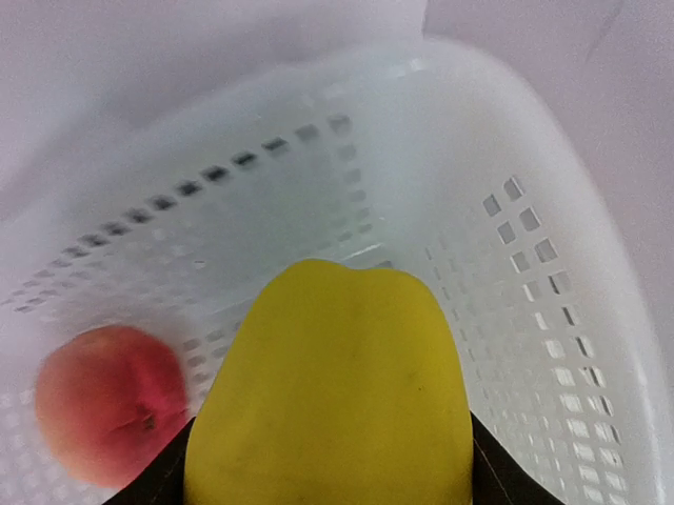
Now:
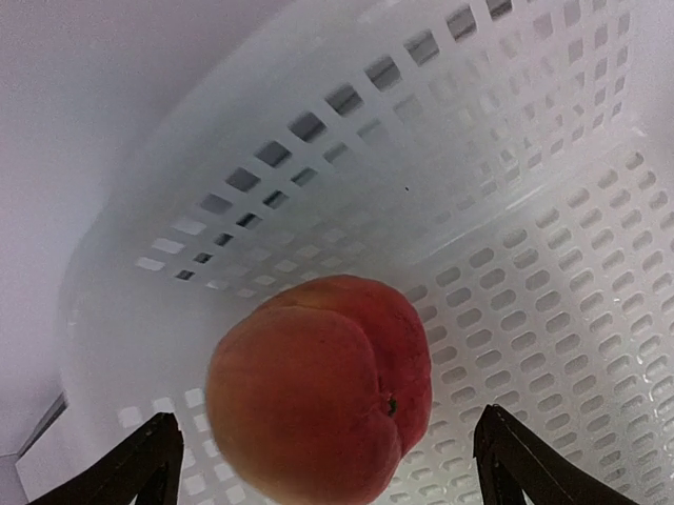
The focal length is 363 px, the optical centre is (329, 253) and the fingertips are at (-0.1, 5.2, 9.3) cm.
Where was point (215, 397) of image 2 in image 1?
[40, 400]
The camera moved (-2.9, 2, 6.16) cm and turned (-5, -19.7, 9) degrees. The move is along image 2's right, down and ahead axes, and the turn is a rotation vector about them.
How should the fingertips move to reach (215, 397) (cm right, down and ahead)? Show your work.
In image 1: (40, 400)
Lens distortion: too large to triangulate
Estimated depth ≈ 9.9 cm
Right of the camera ≈ -3.4 cm
Down from the camera ≈ 4.3 cm
Offset = (right, down, depth) − fingertips = (-3.4, 4.3, 9.9) − (-0.1, 5.2, 9.3) = (-3.3, -0.9, 0.6) cm
Would the fingertips close on that exact spot? maybe
